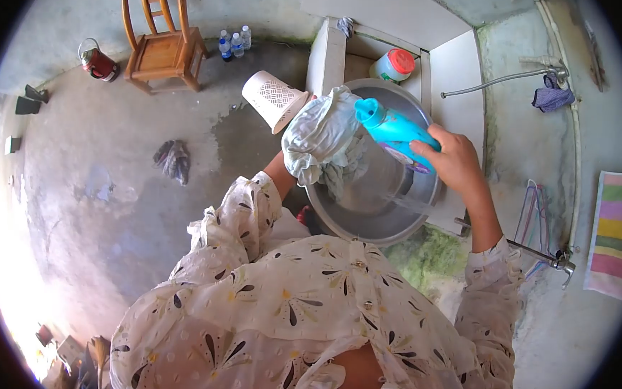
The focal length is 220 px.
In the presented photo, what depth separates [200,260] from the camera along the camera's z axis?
24.3 centimetres

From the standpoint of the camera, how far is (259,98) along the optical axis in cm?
101.6

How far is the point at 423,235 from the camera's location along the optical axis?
110.9 centimetres

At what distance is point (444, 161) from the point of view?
0.28 m

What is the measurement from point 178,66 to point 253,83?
40.4 centimetres

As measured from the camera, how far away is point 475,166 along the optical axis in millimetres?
249

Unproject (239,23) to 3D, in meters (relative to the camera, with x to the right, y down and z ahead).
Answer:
(-0.429, -1.002, 0.962)

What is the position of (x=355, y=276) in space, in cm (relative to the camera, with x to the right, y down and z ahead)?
(5.5, 10.3, 25.8)

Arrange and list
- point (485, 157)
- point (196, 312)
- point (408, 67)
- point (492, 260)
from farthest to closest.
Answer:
point (408, 67) → point (485, 157) → point (492, 260) → point (196, 312)

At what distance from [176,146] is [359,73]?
46.81 inches

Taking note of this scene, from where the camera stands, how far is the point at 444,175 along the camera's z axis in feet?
0.91

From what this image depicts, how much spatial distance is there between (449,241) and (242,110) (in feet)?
4.38

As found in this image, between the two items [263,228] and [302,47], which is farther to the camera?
[302,47]

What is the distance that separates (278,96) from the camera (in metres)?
1.00

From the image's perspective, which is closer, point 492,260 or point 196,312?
point 196,312

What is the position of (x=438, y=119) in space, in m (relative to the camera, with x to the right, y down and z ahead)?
(0.698, -0.405, 1.008)

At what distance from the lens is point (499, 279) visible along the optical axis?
0.24 metres

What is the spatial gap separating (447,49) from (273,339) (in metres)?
1.41

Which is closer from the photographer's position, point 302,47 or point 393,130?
point 393,130

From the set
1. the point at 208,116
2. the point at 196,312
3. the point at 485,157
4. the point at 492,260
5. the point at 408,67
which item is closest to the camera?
the point at 196,312

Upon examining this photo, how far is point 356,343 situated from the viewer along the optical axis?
15.3cm

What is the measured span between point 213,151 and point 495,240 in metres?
1.30

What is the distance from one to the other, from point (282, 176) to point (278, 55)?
116.6cm
